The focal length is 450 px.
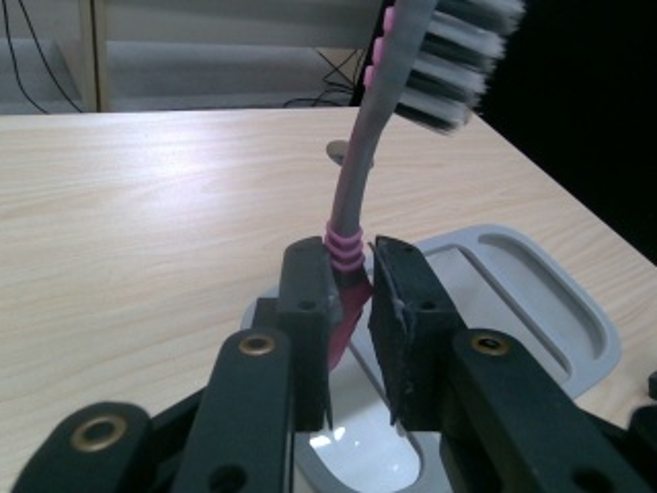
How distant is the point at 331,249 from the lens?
3.82 inches

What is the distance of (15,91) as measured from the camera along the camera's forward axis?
1270mm

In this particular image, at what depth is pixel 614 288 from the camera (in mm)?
415

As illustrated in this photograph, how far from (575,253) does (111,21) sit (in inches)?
52.87

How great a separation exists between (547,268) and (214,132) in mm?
298

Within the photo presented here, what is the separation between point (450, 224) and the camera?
0.407m

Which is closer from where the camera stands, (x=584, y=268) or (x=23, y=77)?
(x=584, y=268)

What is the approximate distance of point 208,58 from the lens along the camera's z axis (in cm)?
184.4

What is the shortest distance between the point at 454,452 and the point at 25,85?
157.1cm

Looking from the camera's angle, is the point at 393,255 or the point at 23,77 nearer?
the point at 393,255

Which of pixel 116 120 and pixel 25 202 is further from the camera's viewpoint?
pixel 116 120

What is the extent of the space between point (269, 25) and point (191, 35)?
0.283 meters

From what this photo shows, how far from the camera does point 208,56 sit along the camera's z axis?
1.860 m

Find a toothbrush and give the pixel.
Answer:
(362, 155)

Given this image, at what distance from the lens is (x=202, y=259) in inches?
11.41

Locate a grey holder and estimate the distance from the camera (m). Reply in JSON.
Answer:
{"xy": [528, 298], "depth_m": 0.185}

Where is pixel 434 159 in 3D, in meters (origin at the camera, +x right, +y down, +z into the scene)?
(0.112, -0.093, 0.481)

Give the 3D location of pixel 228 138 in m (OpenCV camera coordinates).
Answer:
(-0.089, -0.096, 0.394)

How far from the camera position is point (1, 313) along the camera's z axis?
22.5 cm
